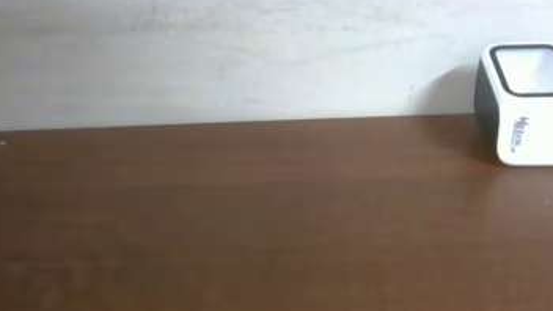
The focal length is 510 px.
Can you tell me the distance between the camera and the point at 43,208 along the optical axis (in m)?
0.478

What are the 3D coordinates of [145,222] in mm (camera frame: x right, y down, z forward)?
(-117, 59, 448)

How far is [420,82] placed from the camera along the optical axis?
61.7 centimetres

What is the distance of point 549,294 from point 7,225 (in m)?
0.445

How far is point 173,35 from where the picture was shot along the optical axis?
601mm

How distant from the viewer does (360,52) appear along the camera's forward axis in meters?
0.605

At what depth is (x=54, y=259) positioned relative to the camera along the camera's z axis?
1.324 ft

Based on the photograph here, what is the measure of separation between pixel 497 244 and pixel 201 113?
0.381 meters

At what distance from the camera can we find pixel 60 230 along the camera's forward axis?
17.45 inches

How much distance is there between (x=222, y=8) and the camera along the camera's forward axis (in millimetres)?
588

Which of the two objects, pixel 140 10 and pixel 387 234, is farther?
pixel 140 10

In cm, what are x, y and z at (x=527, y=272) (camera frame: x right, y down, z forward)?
(18.2, 8.5, 36.7)

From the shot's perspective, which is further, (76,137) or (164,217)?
(76,137)

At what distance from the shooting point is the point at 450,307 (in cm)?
33.9

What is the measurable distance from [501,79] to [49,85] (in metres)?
0.518

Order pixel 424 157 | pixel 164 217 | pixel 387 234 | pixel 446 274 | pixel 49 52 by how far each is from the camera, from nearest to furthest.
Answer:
pixel 446 274 → pixel 387 234 → pixel 164 217 → pixel 424 157 → pixel 49 52

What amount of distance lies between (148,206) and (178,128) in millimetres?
180

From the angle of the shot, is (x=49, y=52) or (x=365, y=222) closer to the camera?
(x=365, y=222)

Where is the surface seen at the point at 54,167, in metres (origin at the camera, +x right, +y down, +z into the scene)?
(-0.243, 0.013, 0.552)

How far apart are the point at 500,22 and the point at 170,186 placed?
0.408m

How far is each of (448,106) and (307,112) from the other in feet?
0.563

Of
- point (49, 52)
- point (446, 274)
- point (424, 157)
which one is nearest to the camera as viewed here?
point (446, 274)

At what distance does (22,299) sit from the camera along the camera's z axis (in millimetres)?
362
